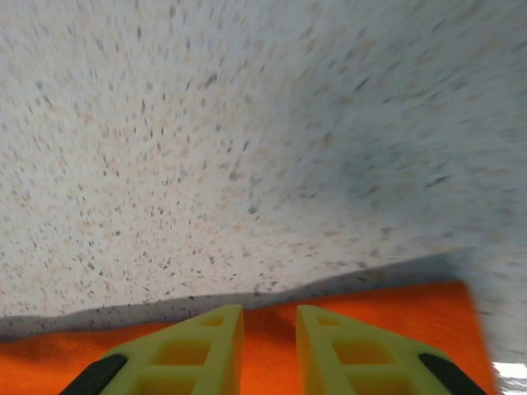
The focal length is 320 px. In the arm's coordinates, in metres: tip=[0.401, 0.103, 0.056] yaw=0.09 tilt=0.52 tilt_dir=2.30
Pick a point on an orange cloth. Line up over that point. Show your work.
Orange cloth: pixel (434, 314)
Going straight down, the gripper lands at: (304, 277)
Error right in the image: about 0.049 m
Error up in the image: about -0.007 m
Image right, in the arm's axes = (cos(yaw), sin(yaw)) = (cos(0.09), sin(0.09)) = (0.996, 0.090)
Image up, in the arm's axes = (-sin(yaw), cos(yaw)) = (-0.090, 0.996)
Move = error right * image right + error up * image up = 0.049 * (0.996, 0.090) + (-0.007) * (-0.090, 0.996) = (0.049, -0.003) m
New position = tip + move = (0.401, 0.103) + (0.049, -0.003) = (0.450, 0.100) m
Distance to move = sqrt(0.049^2 + (-0.003)^2) = 0.049 m
Lined up before the move (within 0.02 m)? 0.049 >= 0.02, so no
